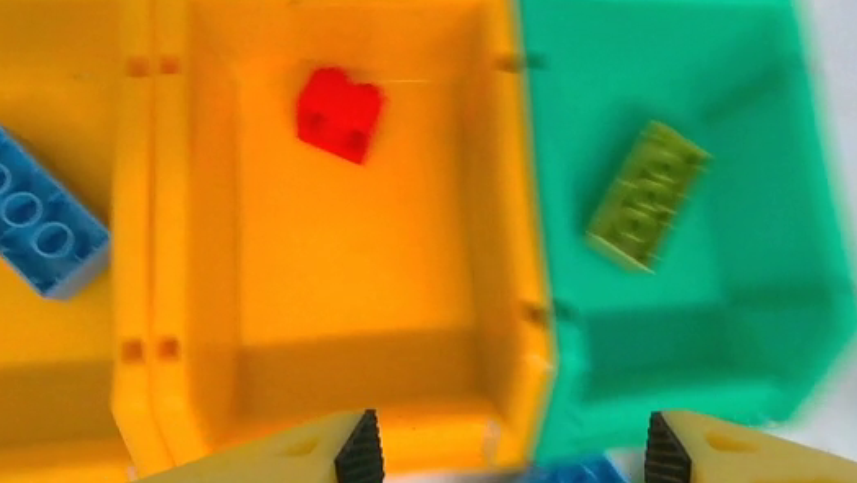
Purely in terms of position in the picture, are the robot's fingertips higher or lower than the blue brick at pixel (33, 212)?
lower
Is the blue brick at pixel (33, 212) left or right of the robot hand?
left
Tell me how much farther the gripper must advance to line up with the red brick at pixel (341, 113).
17.8 cm
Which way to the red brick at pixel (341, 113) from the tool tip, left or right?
left
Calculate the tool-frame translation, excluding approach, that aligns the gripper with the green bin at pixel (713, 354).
9.7 cm right, 12.3 cm down
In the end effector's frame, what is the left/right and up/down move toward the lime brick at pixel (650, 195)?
6.4 cm right, 5.1 cm down
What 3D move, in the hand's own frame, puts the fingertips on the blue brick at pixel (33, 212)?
17.5 cm left, 3.3 cm down, 14.0 cm forward
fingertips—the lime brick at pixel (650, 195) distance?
21.1 cm
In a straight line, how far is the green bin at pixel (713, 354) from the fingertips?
23.4 cm
